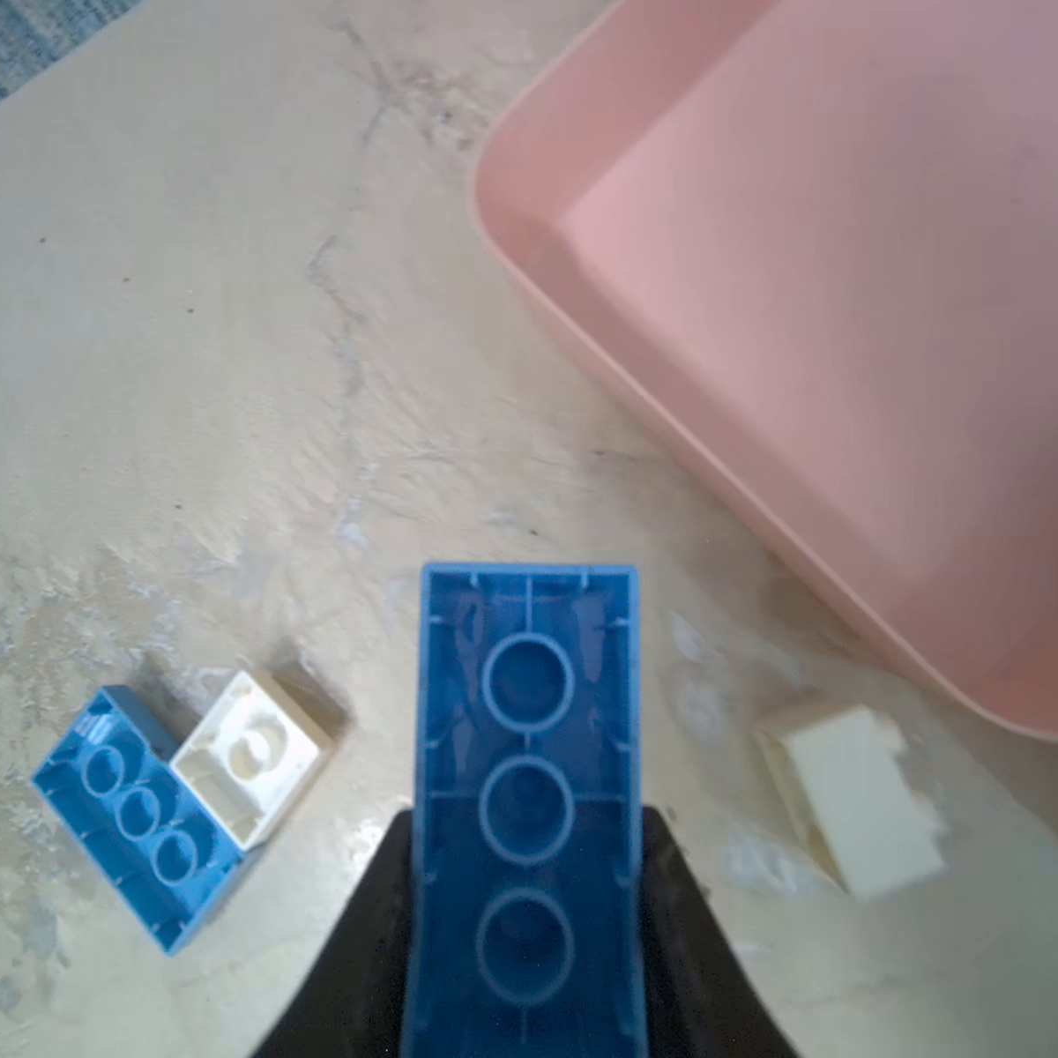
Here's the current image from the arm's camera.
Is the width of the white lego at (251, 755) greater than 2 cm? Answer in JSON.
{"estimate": true}

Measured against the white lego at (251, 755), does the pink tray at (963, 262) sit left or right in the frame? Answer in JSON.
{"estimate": "right"}

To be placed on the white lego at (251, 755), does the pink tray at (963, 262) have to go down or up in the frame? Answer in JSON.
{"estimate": "down"}

